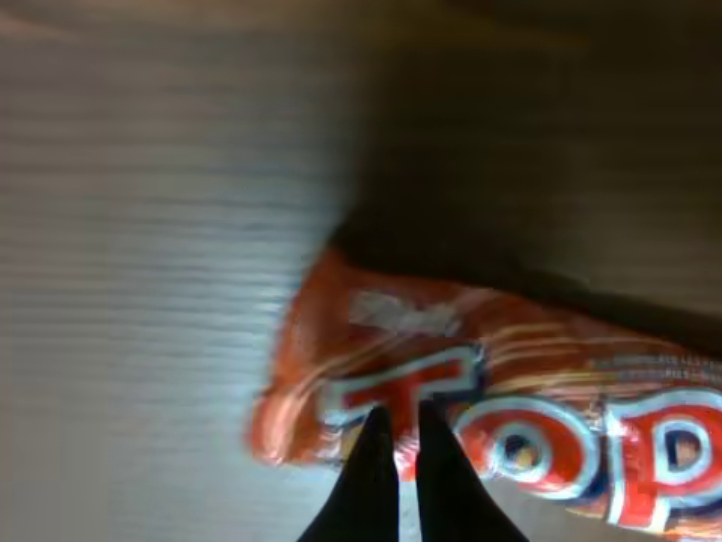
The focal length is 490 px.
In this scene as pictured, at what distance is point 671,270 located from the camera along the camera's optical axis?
10.5 centimetres

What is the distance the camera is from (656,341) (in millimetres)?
104

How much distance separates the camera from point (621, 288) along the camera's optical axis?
10.8 centimetres

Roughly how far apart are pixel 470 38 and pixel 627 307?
0.070 metres

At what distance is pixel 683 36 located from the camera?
0.090m

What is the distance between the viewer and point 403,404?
0.099m

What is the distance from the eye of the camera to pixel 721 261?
103 millimetres

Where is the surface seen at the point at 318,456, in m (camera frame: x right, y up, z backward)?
(-0.009, -0.040, -0.105)

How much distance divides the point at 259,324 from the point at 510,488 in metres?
0.078

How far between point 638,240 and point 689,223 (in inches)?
0.44

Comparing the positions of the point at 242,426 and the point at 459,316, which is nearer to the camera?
the point at 459,316

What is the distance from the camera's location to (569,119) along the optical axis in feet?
0.321

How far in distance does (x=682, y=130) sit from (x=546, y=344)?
0.172ft

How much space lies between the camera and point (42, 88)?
0.109 meters

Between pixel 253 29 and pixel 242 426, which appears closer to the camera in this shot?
pixel 253 29

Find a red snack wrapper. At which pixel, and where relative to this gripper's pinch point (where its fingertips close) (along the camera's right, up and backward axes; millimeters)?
(548, 422), offset (33, 3, -5)

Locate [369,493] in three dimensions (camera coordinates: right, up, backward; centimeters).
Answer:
(0.1, -3.0, -6.5)
